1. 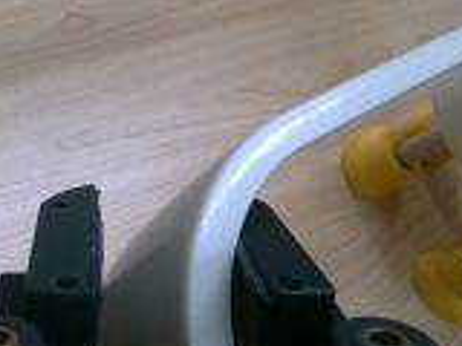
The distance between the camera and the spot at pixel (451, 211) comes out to 16.3 inches.
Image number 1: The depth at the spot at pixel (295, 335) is 3.1 inches.
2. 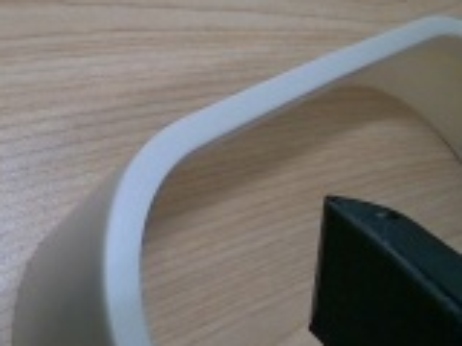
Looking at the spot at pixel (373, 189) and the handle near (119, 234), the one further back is the spot at pixel (373, 189).
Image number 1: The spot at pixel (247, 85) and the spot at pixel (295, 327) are 11.0 inches apart.
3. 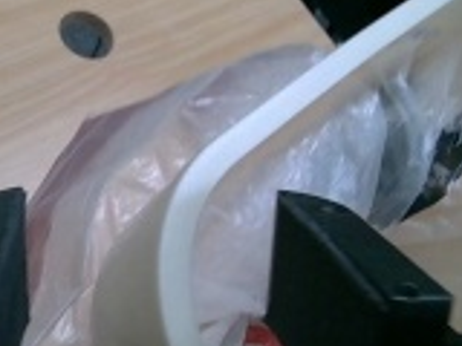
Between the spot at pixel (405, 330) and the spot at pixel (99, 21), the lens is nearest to the spot at pixel (405, 330).
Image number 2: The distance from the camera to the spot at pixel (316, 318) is 4.0 inches.
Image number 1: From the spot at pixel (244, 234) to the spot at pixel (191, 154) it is 8.7 inches.
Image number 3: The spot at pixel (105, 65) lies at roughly 20.7 inches from the camera.
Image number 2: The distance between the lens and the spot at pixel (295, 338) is 5.8 inches.
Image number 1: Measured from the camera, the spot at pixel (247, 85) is 13.8 inches away.
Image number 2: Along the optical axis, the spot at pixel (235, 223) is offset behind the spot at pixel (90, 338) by 2.6 inches.
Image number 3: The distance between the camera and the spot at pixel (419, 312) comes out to 3.0 inches.
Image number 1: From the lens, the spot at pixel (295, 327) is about 3.1 inches away.
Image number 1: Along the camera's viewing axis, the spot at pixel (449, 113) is 11.7 inches out.
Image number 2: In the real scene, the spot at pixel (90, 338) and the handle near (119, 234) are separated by 0.6 inches, point to point.
